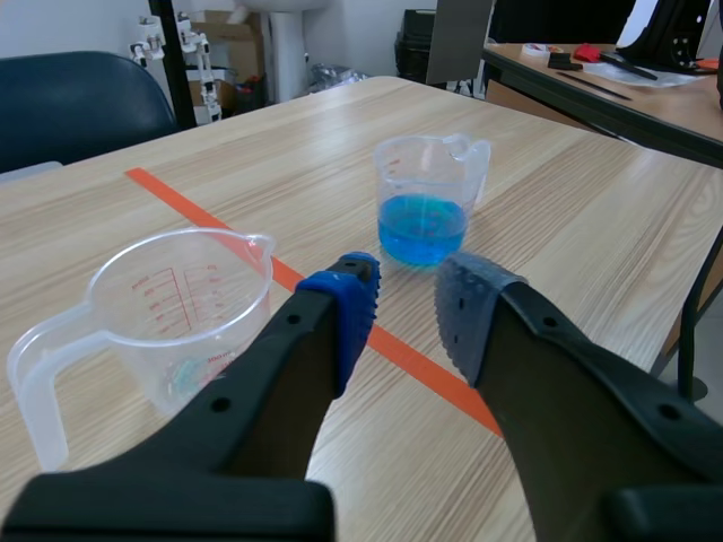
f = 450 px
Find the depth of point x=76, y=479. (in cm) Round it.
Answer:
The camera is 5 cm from point x=76, y=479.
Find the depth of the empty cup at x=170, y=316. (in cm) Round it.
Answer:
The camera is 27 cm from the empty cup at x=170, y=316.
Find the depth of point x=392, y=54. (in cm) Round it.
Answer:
The camera is 255 cm from point x=392, y=54.
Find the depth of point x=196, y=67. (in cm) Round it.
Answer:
The camera is 206 cm from point x=196, y=67.
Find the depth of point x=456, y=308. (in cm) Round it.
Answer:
The camera is 14 cm from point x=456, y=308.
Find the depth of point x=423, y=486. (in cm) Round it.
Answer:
The camera is 23 cm from point x=423, y=486.
